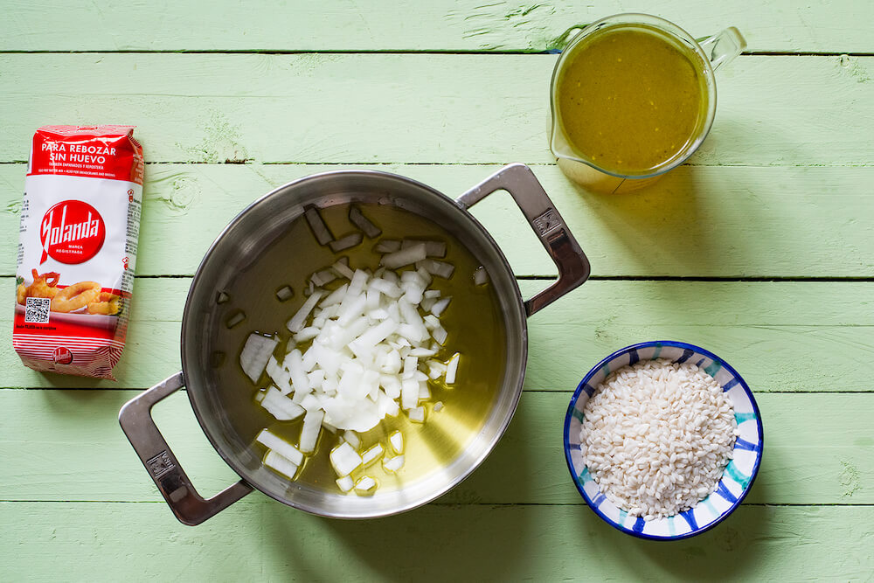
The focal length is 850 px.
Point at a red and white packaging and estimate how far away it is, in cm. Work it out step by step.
Pixel: (77, 248)
Endpoints: (65, 372), (91, 126)
Size in pixels = √((91 - 65)² + (372 - 126)²) = 247 px
Actual size ≈ 18.1 cm
Distance = focal length · actual size / size in pixels = 850 · 18.1 / 247 = 62.3 cm
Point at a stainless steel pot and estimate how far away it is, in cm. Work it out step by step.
Pixel: (252, 247)
Endpoints: (143, 461), (552, 205)
Size in pixels = √((552 - 143)² + (461 - 205)²) = 483 px
Actual size ≈ 32.5 cm
Distance = focal length · actual size / size in pixels = 850 · 32.5 / 483 = 57.2 cm
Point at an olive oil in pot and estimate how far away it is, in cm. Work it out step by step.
Pixel: (457, 319)
Endpoints: (224, 298), (496, 390)
Size in pixels = √((496 - 224)² + (390 - 298)²) = 287 px
Actual size ≈ 20.8 cm
Distance = focal length · actual size / size in pixels = 850 · 20.8 / 287 = 61.6 cm
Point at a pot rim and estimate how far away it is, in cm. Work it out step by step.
Pixel: (512, 392)
Endpoints: (190, 293), (520, 395)
Size in pixels = √((520 - 190)² + (395 - 293)²) = 345 px
Actual size ≈ 22.4 cm
Distance = focal length · actual size / size in pixels = 850 · 22.4 / 345 = 55.2 cm
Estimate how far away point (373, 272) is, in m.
0.626
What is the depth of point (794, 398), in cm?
63.9
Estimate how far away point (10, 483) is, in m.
0.641
